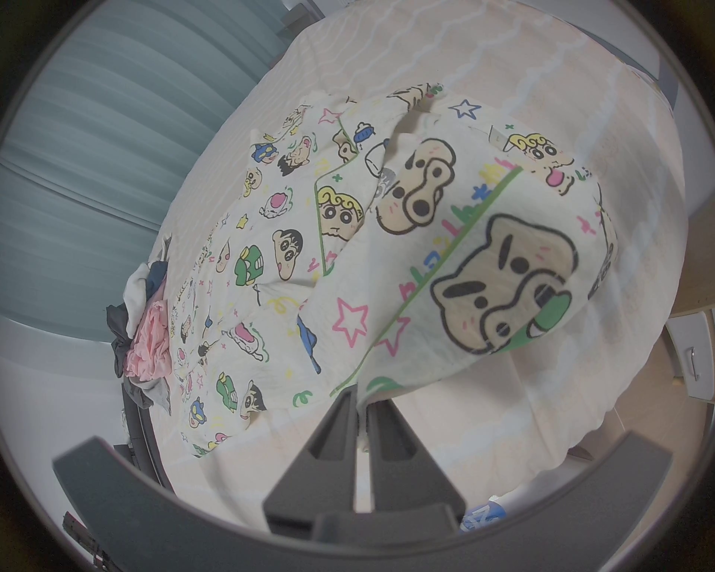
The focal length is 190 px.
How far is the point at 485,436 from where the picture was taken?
0.266ft

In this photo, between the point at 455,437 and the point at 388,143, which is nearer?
the point at 455,437

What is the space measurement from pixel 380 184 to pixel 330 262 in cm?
7.3

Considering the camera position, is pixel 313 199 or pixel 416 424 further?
pixel 313 199

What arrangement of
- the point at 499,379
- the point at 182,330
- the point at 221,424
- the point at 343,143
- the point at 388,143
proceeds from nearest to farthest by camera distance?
1. the point at 499,379
2. the point at 388,143
3. the point at 343,143
4. the point at 221,424
5. the point at 182,330

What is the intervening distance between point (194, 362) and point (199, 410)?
73 millimetres

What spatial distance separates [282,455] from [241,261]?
213 mm

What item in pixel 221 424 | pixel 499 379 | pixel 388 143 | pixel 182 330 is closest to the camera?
pixel 499 379

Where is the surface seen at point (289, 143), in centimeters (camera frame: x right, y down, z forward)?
(-9.2, -19.6, 21.9)

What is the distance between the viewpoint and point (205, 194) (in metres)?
0.399

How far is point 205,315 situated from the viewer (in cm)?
23.2

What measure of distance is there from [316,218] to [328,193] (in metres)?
0.025

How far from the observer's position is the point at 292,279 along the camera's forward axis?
0.539ft

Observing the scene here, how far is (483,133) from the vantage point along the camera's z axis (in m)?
0.110

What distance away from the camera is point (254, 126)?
0.358 m

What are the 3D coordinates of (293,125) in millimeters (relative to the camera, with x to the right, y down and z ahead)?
(-99, -249, 237)

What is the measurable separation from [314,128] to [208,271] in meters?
0.247

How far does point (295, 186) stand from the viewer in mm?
187

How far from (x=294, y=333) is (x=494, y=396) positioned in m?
0.146

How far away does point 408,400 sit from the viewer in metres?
0.103

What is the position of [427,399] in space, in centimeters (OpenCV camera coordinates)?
(4.1, 6.6, 9.9)

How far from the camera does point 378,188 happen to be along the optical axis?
0.142 m

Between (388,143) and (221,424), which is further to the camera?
(221,424)
